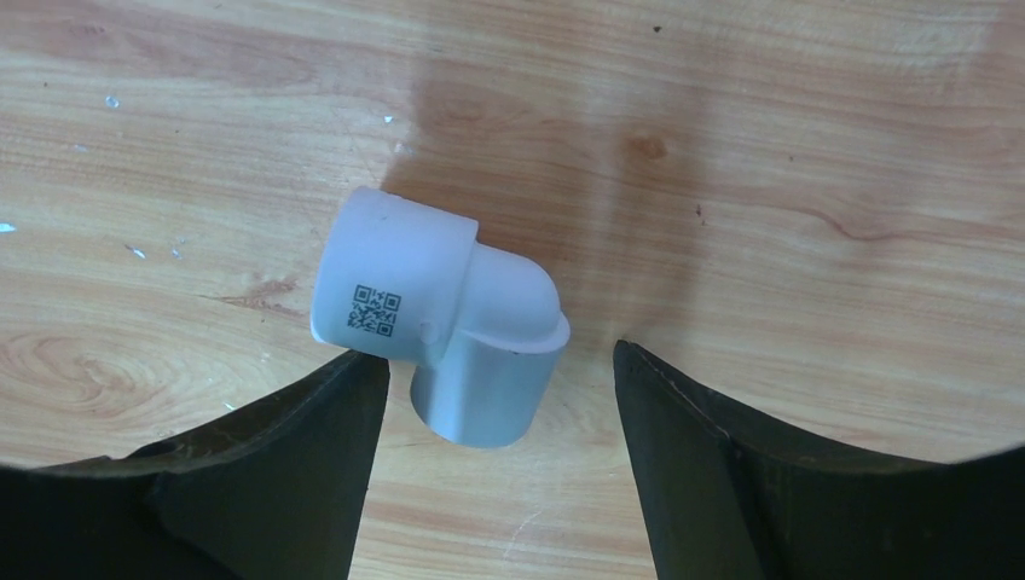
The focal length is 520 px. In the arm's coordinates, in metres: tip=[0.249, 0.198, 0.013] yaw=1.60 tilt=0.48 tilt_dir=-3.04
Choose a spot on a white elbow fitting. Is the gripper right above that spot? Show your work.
White elbow fitting: pixel (428, 299)
Spot straight below the gripper: (486, 349)
Offset right in the picture ≈ -0.008 m
Offset up in the picture ≈ 0.031 m
Picture right, in the arm's axes = (cos(yaw), sin(yaw)) = (cos(1.60), sin(1.60)) = (-0.029, 1.000)
Picture up, in the arm's axes = (-sin(yaw), cos(yaw)) = (-1.000, -0.029)
Move = offset right × picture right + offset up × picture up = -0.008 × (-0.029, 1.000) + 0.031 × (-1.000, -0.029) = (-0.031, -0.009) m
Goal = tip + move = (0.249, 0.198) + (-0.031, -0.009) = (0.218, 0.189) m
Distance to move = √((-0.031)² + (-0.009)²) = 0.032 m
Lined up (within 0.02 m)? 0.032 ≥ 0.02, so no
